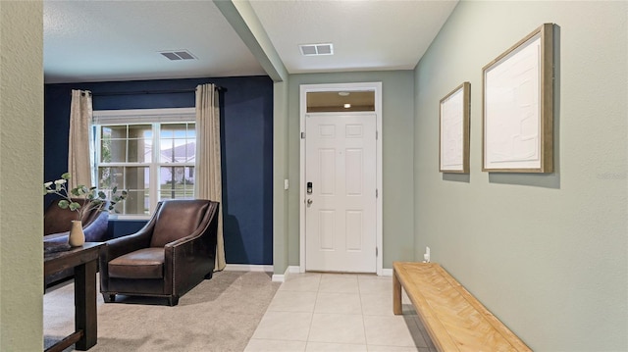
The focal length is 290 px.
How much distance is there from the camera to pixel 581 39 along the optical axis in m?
1.04

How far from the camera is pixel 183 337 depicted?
223 cm

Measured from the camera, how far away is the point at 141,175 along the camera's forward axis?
4.16m

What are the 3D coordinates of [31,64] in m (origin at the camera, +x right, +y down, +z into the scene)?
(-0.63, -0.25, 0.66)

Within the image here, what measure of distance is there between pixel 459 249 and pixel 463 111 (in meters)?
0.98

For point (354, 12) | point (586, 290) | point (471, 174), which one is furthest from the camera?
point (354, 12)

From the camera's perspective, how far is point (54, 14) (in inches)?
96.6

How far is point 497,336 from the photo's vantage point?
4.66ft

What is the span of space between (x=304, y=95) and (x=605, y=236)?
124 inches

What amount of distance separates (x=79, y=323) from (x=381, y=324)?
2.25 metres

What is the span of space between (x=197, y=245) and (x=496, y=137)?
2874mm

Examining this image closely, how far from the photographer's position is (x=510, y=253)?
1.47 meters

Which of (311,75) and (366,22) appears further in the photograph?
(311,75)

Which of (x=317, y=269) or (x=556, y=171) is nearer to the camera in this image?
(x=556, y=171)

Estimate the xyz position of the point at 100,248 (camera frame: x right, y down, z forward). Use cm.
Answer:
(-164, 56, 226)

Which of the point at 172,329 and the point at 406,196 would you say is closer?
the point at 172,329

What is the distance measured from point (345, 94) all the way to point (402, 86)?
731mm

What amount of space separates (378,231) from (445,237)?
48.8 inches

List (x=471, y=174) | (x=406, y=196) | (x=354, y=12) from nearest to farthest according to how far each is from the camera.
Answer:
(x=471, y=174)
(x=354, y=12)
(x=406, y=196)

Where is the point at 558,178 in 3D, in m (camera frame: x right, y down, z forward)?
(0.95, 0.01, 1.14)

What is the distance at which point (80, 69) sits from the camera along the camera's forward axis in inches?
144

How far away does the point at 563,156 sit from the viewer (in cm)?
112

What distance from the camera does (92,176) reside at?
4090mm
